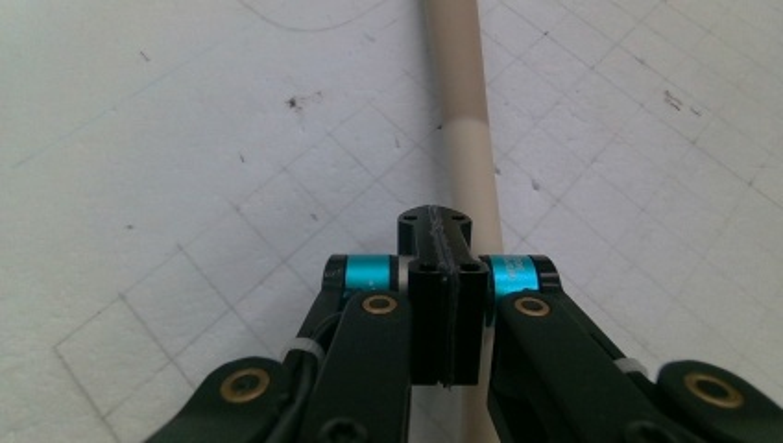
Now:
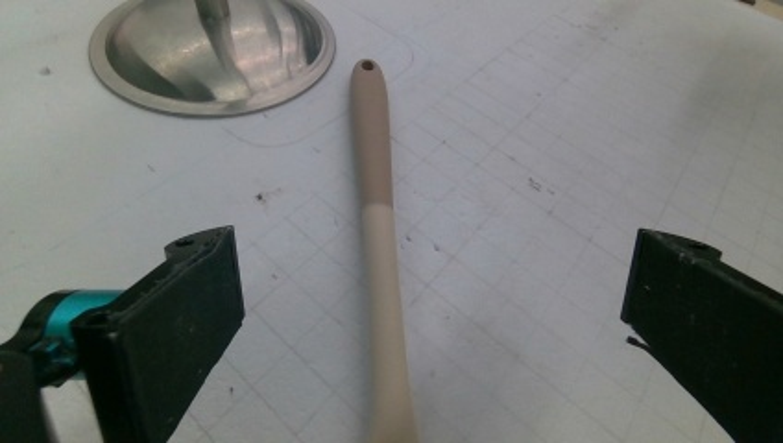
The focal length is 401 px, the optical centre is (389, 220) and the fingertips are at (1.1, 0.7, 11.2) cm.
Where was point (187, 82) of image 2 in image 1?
out of view
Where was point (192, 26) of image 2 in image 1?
out of view
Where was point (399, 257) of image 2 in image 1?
[497, 196]
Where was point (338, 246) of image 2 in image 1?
[401, 177]
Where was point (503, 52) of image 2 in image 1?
out of view
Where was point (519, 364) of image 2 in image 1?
[650, 356]
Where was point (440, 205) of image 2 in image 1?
[541, 125]
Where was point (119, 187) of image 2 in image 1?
[102, 82]
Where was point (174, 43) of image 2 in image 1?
out of view
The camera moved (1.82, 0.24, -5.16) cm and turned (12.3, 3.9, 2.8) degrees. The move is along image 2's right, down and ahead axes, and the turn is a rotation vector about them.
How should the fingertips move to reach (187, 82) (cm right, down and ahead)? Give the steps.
Match in image 1: out of view, so can't triangulate
Estimated depth ~ 22.7 cm
Right of the camera ~ -11.6 cm
Down from the camera ~ -7.9 cm
From the fingertips = (right, down, depth) - fingertips = (-11.6, -7.9, 22.7) - (1.1, 0.7, 11.2) = (-12.7, -8.6, 11.5) cm
Is that point where the fingertips would close? no
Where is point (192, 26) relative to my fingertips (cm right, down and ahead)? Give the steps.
Match in image 1: out of view, so can't triangulate
Estimated depth ~ 25.3 cm
Right of the camera ~ -12.6 cm
Down from the camera ~ -12.3 cm
From the fingertips = (right, down, depth) - fingertips = (-12.6, -12.3, 25.3) - (1.1, 0.7, 11.2) = (-13.7, -13.0, 14.1) cm
Is that point where the fingertips would close? no
